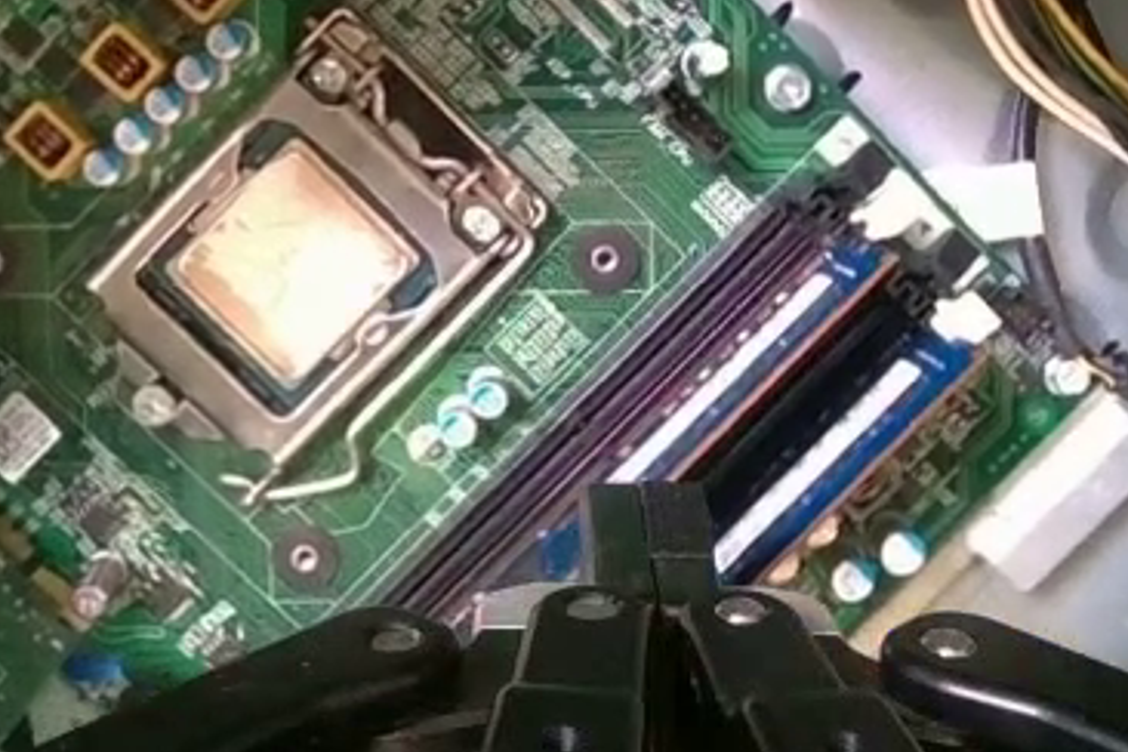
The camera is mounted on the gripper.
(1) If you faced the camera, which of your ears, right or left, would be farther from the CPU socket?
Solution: left
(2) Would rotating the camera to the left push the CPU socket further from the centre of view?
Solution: no
